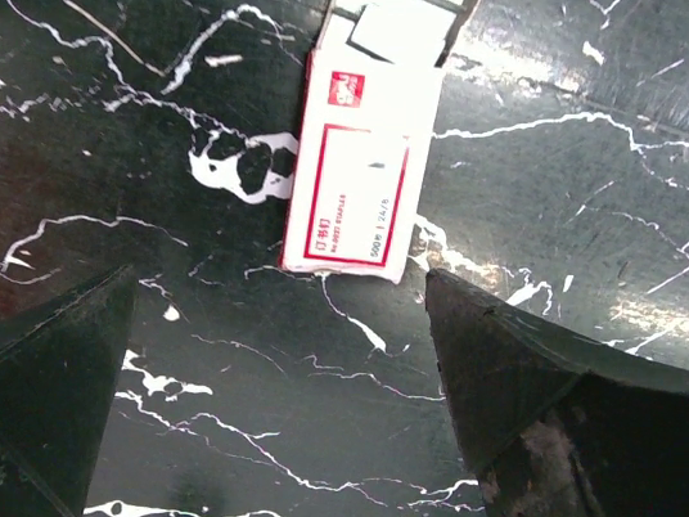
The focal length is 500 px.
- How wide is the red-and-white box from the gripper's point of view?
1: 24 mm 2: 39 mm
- 2
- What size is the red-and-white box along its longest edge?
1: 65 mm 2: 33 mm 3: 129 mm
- 1
